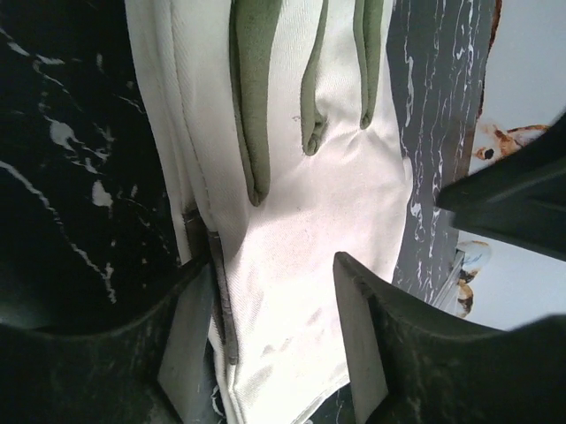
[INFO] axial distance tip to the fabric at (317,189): 4 centimeters
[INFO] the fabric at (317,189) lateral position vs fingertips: Right: 2 centimeters
